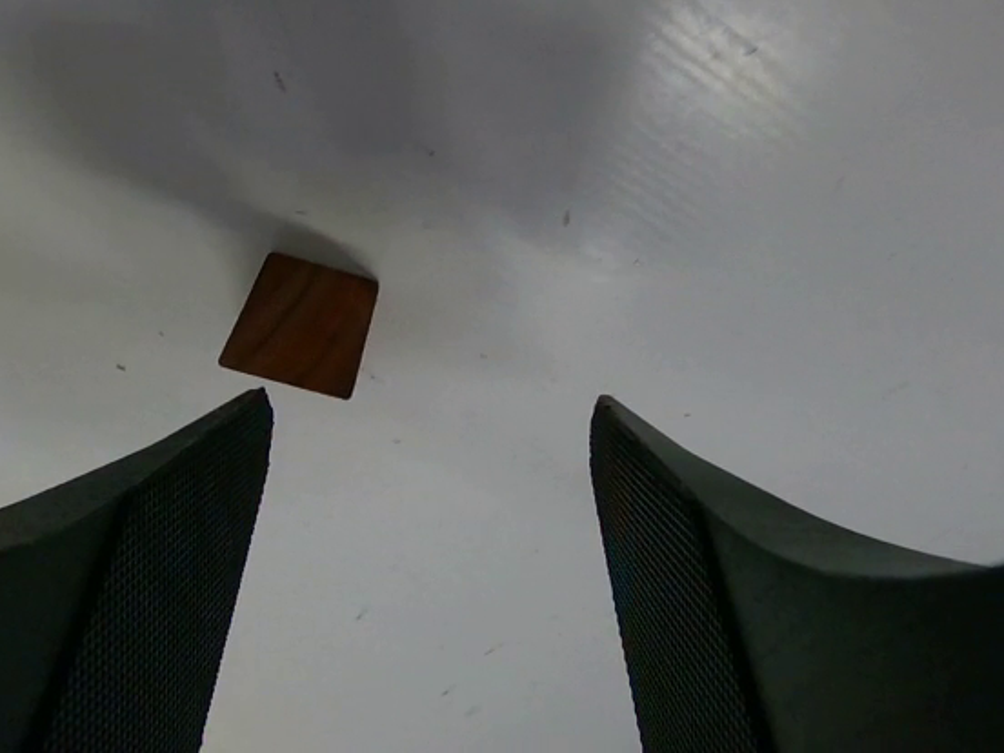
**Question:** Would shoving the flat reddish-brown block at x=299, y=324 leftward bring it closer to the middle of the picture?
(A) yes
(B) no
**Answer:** B

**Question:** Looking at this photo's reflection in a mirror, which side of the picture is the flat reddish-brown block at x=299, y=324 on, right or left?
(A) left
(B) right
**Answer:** B

